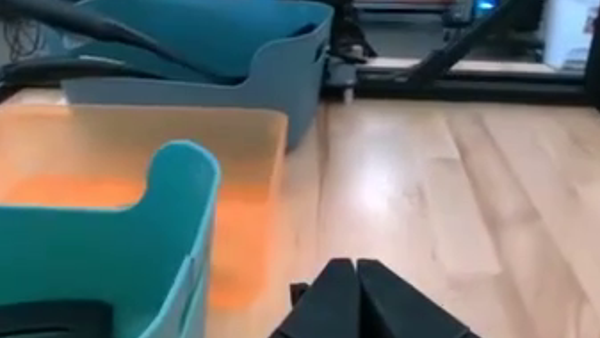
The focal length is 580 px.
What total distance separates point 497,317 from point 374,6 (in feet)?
11.466

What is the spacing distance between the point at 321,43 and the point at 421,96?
7.50 inches

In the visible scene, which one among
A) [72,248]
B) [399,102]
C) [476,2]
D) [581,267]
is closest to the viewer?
[72,248]

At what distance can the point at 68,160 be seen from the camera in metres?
0.512

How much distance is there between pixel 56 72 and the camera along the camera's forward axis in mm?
527

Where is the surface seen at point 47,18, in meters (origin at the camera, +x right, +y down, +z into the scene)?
(-0.229, -0.136, 0.528)

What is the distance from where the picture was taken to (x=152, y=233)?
316mm

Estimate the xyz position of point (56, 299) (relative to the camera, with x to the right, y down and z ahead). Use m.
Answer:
(-0.141, 0.076, 0.330)

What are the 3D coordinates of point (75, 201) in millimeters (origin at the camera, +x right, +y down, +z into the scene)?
(-183, 27, 471)

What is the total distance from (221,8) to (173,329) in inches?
19.88

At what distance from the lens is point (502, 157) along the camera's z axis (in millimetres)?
564

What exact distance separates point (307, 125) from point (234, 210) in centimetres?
15.0

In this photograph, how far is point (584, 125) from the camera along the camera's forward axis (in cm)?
64.0

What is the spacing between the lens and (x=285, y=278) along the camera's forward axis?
38.7 centimetres

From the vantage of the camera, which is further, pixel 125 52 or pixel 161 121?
pixel 125 52

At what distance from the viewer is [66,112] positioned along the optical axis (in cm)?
50.2

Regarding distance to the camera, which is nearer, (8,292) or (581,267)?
(8,292)

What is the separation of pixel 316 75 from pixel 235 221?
185mm

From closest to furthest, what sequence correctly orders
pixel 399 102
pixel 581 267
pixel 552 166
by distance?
1. pixel 581 267
2. pixel 552 166
3. pixel 399 102

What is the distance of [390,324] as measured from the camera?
0.252 feet

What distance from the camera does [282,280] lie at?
15.23 inches

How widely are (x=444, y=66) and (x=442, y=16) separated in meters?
3.128

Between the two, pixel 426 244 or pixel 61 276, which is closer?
pixel 61 276
